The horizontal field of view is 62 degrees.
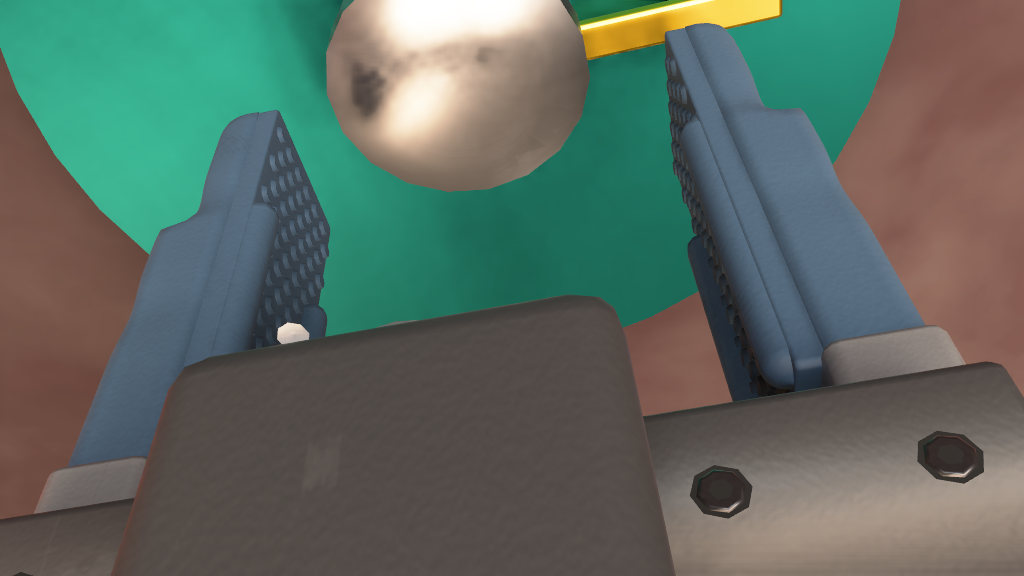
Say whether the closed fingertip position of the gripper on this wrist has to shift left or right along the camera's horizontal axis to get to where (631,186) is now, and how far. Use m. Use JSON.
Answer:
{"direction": "right", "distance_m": 0.033}

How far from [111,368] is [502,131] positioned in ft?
0.296

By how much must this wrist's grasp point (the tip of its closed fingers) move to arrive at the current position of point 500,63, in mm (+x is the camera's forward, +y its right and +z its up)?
(6, 3, 15)

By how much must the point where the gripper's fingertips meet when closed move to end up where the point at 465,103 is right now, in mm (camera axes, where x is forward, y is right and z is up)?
(11, -4, 8)

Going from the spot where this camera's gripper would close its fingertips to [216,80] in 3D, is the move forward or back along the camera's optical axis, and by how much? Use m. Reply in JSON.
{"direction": "forward", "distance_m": 0.020}

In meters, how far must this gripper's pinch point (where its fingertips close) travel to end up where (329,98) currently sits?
0.036

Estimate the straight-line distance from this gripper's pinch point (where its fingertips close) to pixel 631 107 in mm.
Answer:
45

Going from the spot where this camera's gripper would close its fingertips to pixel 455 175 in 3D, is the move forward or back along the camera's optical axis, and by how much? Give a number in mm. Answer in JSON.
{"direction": "forward", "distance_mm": 25}

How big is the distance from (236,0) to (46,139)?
5.5cm

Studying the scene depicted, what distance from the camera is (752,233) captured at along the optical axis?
104 millimetres

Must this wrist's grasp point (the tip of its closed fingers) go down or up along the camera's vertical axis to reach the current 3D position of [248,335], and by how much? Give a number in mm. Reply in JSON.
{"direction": "down", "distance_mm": 34}

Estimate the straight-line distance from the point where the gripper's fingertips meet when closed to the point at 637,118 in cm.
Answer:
4.7

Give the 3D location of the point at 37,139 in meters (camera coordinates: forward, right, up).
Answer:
(0.197, -0.109, 0.034)

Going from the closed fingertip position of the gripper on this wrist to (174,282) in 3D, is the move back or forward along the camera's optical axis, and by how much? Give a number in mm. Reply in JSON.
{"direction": "back", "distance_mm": 38}

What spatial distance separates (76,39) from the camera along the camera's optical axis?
0.169 m

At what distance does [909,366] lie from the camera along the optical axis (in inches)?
3.29

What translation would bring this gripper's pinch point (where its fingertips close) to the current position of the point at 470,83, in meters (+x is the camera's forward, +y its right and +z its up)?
(0.008, -0.003, 0.012)

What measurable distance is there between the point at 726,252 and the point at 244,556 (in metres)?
0.073

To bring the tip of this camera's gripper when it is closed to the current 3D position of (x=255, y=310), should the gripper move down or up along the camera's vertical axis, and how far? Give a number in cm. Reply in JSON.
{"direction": "down", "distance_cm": 3.0}

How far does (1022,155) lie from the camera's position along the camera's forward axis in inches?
8.48
